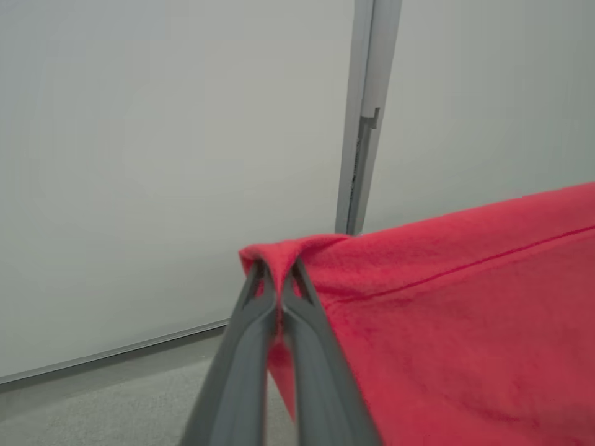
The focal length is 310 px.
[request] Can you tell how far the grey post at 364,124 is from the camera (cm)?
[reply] ~48.1 centimetres
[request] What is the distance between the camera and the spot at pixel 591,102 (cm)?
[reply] ~59.3 centimetres
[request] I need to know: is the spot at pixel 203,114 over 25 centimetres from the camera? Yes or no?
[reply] Yes
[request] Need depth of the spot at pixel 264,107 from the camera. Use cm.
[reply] ~41.2 centimetres
